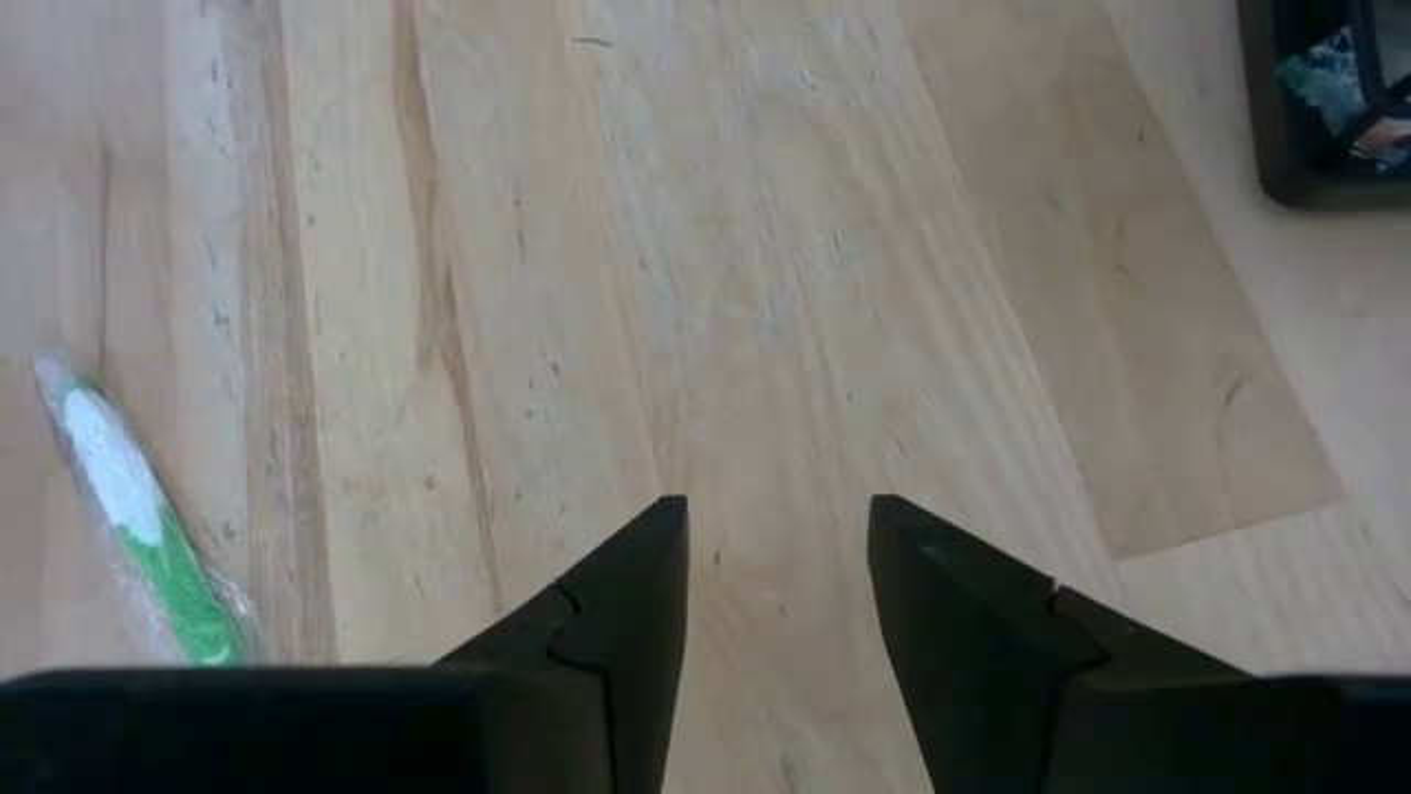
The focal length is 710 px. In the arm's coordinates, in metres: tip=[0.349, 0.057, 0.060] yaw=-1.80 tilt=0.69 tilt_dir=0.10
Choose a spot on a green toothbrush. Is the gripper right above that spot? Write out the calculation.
Green toothbrush: at (115, 475)
Spot straight below the gripper: (818, 550)
Error right in the image ≈ -0.195 m
Error up in the image ≈ 0.021 m
Image right, in the arm's axes = (cos(yaw), sin(yaw)) = (cos(-1.80), sin(-1.80)) = (-0.227, -0.974)
Image up, in the arm's axes = (-sin(yaw), cos(yaw)) = (0.974, -0.227)
Move = error right · image right + error up · image up = -0.195 · (-0.227, -0.974) + 0.021 · (0.974, -0.227) = (0.065, 0.185) m
Target = tip + move = (0.349, 0.057) + (0.065, 0.185) = (0.414, 0.242) m
Distance to move = √(0.065² + 0.185²) = 0.196 m
Lined up (within 0.02 m)? 0.196 ≥ 0.02, so no
